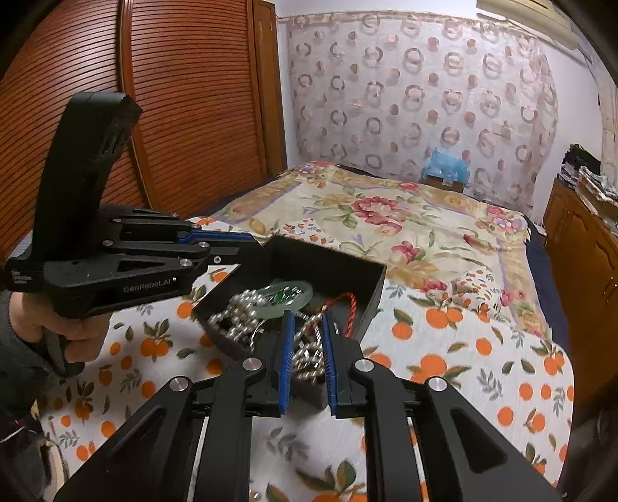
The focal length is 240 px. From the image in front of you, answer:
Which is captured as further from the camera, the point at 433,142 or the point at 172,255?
the point at 433,142

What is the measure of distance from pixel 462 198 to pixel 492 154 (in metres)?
0.809

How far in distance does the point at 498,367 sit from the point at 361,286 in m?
0.172

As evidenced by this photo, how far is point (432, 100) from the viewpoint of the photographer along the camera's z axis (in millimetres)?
1330

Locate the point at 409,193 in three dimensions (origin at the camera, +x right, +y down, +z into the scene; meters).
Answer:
(0.527, -0.347, 1.128)

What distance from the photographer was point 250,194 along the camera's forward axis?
1.062 metres

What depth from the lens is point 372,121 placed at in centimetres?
167.8

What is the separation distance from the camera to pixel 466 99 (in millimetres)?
1171

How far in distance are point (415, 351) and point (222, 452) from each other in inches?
7.98

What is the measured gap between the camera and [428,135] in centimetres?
152.2

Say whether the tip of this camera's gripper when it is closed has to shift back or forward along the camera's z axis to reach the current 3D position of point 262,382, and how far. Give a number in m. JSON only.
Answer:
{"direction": "back", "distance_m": 0.056}

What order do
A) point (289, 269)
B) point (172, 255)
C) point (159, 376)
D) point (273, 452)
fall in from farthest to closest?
point (289, 269), point (159, 376), point (273, 452), point (172, 255)

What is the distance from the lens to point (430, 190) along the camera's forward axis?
1.130 m

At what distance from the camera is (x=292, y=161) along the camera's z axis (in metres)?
2.274

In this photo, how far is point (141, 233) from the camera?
5.51 inches

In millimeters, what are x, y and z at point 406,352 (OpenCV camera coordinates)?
(92, 87, 199)

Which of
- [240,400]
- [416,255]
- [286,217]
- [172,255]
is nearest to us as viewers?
[240,400]

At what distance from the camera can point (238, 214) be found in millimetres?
910

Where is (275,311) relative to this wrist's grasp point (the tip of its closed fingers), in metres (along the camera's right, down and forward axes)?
(-0.030, 0.008, 0.077)

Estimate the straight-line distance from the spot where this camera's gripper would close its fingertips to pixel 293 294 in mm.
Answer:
97

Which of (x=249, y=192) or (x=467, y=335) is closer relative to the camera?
(x=467, y=335)

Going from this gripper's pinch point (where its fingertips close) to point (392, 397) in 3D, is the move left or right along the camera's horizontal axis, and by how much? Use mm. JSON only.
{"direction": "right", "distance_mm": 25}

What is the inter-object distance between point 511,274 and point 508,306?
0.188m

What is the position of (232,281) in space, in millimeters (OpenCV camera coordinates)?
(-73, 20, 222)

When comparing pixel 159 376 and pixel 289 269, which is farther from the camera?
pixel 289 269

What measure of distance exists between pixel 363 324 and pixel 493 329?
0.531 ft

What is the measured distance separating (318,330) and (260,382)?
0.126 meters
